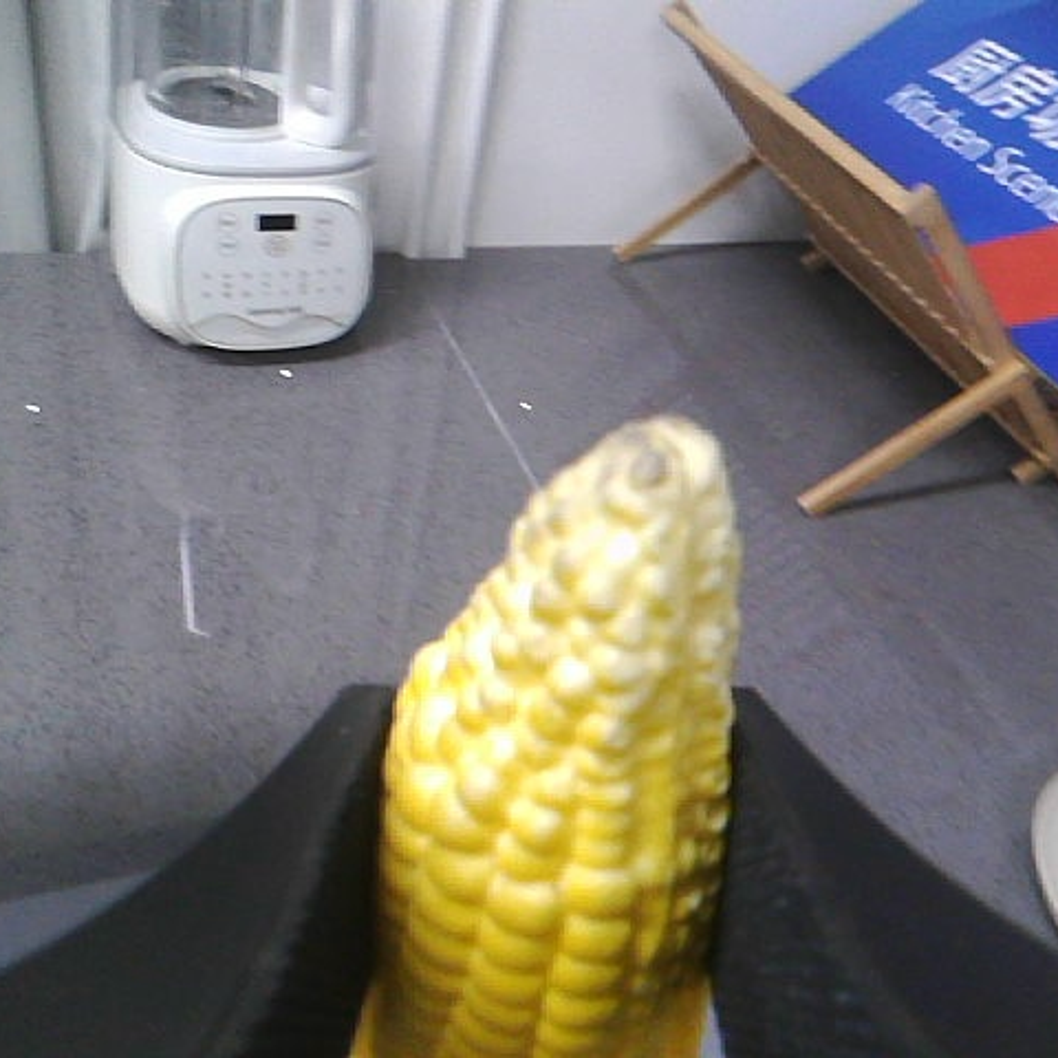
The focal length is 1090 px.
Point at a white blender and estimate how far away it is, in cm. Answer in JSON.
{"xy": [241, 159], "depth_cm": 80.7}
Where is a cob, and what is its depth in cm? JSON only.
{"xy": [556, 772], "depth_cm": 9.1}
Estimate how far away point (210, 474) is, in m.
0.78
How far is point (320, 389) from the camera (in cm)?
88.8
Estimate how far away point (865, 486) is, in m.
0.92
